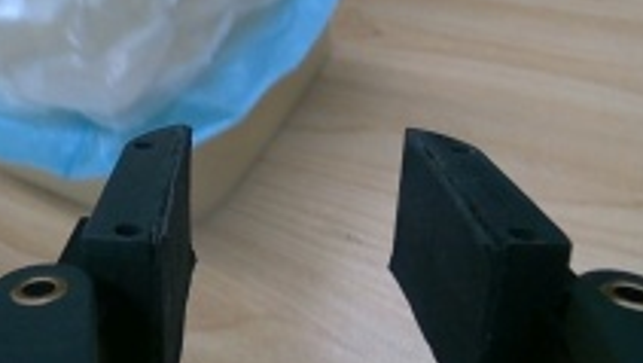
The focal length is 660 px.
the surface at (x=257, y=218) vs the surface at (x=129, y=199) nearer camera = The surface at (x=129, y=199).
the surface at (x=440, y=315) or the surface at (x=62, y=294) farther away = The surface at (x=440, y=315).
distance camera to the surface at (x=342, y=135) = 0.285 metres.
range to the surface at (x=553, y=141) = 0.270 metres.
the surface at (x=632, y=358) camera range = 0.064 metres.
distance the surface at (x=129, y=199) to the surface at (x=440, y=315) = 0.043 metres.
